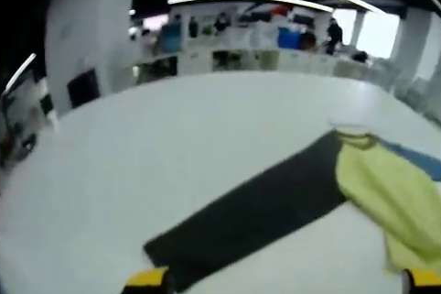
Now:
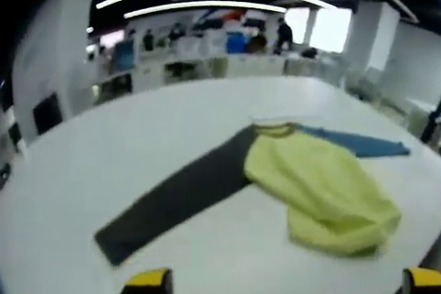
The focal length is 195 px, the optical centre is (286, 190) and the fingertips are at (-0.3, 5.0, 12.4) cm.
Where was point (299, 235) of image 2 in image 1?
[397, 264]
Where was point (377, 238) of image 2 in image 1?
out of view
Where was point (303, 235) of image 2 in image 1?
[400, 264]
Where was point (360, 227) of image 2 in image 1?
out of view
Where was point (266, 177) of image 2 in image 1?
[361, 194]
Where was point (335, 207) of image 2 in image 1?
[427, 234]
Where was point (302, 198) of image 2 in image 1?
[397, 222]
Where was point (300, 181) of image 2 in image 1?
[395, 203]
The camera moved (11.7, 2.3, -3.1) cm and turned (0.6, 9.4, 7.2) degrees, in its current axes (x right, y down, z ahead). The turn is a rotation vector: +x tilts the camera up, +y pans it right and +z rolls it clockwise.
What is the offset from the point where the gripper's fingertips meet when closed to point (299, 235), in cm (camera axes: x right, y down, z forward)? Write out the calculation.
Match in image 1: (397, 264)
Lens distortion: too large to triangulate
Depth by eye ≈ 29.7 cm
Right of the camera ≈ 2.0 cm
Down from the camera ≈ 7.1 cm
From the fingertips = (right, down, depth) - fingertips = (2.0, 7.1, 29.7) - (-0.3, 5.0, 12.4) = (2.3, 2.1, 17.3) cm
Between the fingers? no
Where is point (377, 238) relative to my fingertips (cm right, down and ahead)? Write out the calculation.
Match in image 1: out of view, so can't triangulate
Depth by eye ≈ 28.6 cm
Right of the camera ≈ 14.7 cm
Down from the camera ≈ 7.9 cm
From the fingertips = (right, down, depth) - fingertips = (14.7, 7.9, 28.6) - (-0.3, 5.0, 12.4) = (15.0, 2.9, 16.2) cm
Between the fingers? no
